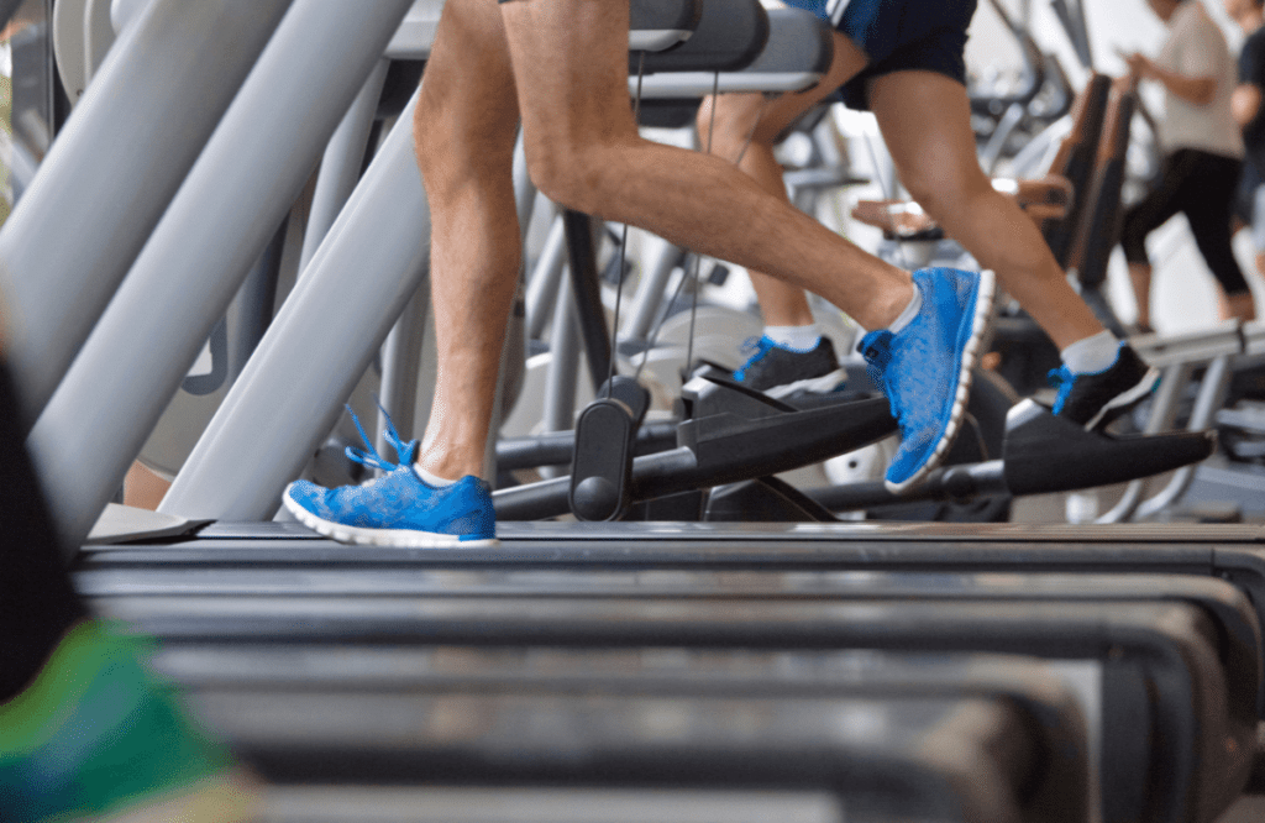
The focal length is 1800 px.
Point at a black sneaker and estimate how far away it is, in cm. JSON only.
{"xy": [1103, 391], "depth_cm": 284.8}
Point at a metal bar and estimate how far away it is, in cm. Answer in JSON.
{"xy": [315, 342], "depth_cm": 251.1}
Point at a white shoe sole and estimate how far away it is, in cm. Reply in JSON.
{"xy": [961, 382], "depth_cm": 240.5}
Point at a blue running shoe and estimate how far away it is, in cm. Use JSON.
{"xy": [932, 367], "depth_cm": 240.2}
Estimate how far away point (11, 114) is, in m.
3.009
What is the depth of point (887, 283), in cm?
241.5
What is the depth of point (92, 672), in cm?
130.6
